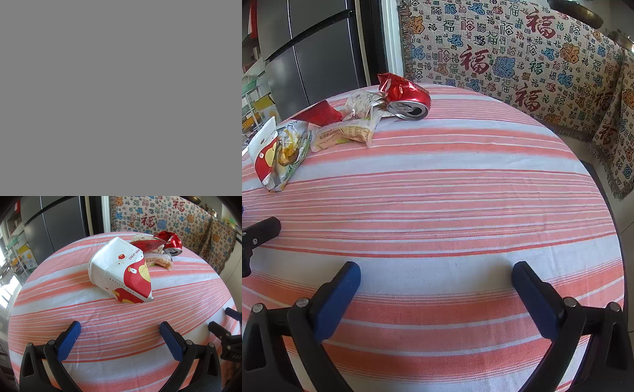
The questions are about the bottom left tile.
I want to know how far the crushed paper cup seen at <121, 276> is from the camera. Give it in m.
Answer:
0.098 m.
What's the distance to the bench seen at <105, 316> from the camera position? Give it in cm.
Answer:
11.6 cm.
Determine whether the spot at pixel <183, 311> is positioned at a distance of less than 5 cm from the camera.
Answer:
No.
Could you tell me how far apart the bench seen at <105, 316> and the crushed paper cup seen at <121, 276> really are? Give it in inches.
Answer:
2.1 in.
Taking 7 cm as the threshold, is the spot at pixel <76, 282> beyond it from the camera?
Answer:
Yes.
